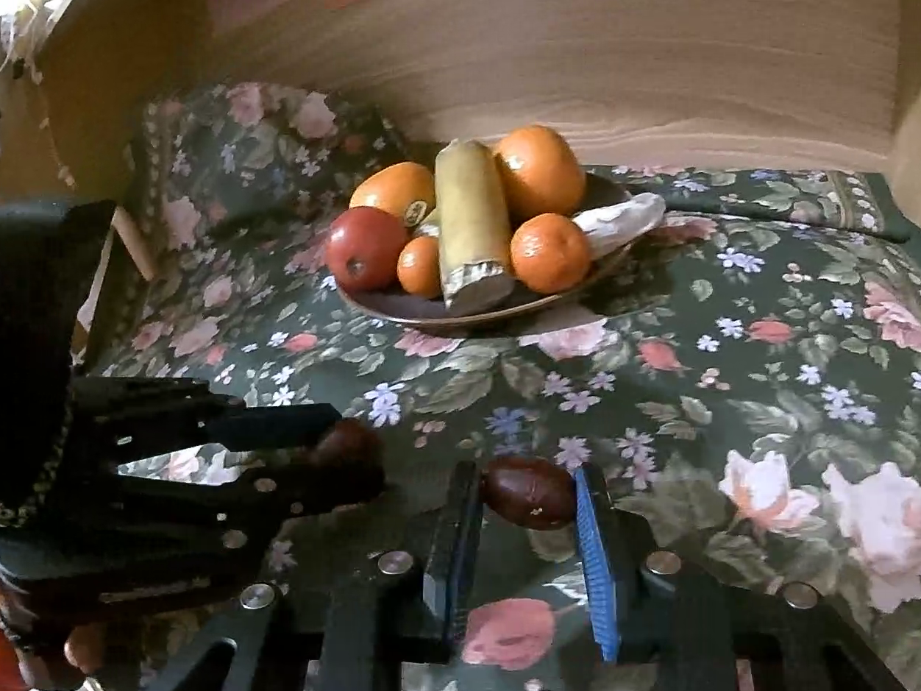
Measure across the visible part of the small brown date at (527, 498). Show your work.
Actual size ≈ 1.9 cm
Edges: (525, 528), (531, 457)
Apparent size = sqrt((531 - 525)^2 + (528 - 457)^2) = 71 px
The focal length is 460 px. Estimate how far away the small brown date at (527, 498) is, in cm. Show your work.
Depth = focal length * actual size / apparent size = 460 * 1.9 / 71 = 12.3 cm
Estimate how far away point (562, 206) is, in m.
0.265
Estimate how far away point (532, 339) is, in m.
0.217
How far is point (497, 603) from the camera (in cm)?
12.3
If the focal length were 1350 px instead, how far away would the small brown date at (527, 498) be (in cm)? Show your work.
Depth = focal length * actual size / apparent size = 1350 * 1.9 / 71 = 36.1 cm
